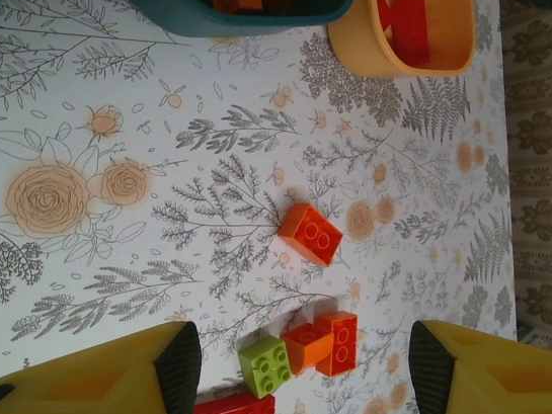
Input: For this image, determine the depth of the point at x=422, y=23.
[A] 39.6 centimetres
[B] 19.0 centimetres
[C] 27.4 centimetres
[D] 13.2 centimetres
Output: [A]
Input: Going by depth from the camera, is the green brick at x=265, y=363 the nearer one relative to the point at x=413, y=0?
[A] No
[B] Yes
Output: [B]
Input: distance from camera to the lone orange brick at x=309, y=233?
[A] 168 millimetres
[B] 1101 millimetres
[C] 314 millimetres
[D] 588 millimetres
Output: [C]
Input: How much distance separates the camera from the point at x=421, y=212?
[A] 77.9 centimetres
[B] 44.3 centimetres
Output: [B]
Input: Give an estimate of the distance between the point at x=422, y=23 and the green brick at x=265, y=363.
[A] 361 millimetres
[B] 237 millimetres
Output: [A]
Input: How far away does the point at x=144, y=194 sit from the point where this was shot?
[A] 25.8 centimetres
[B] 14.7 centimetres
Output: [A]
